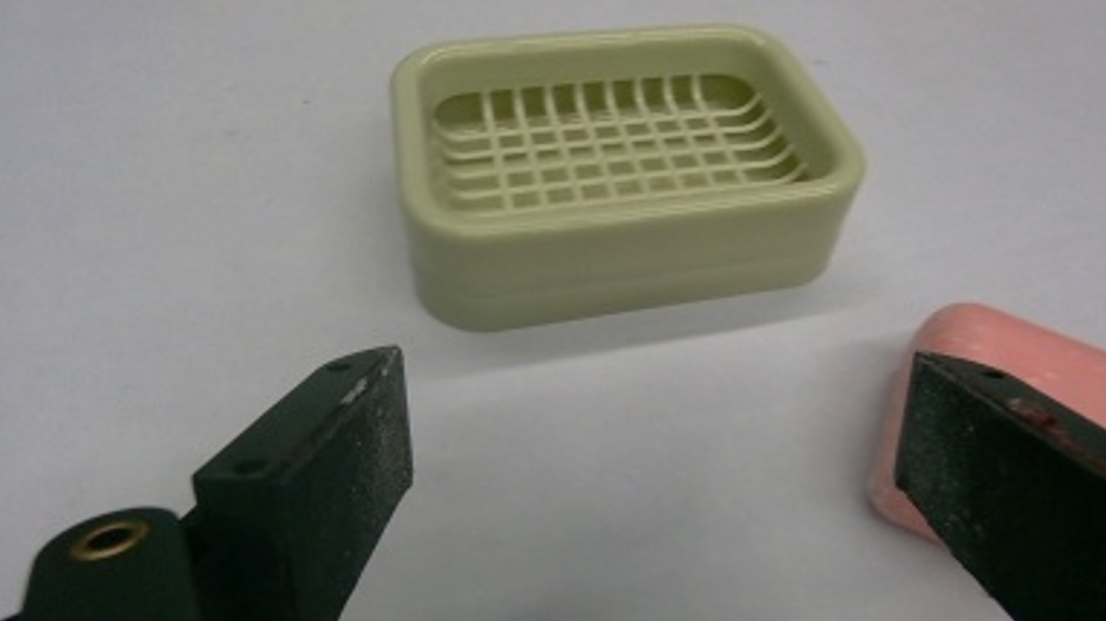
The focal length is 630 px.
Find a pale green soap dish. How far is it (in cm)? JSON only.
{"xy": [630, 163], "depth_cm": 18.4}
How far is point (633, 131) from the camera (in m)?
0.196
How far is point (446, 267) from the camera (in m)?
0.150
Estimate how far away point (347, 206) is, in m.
0.191
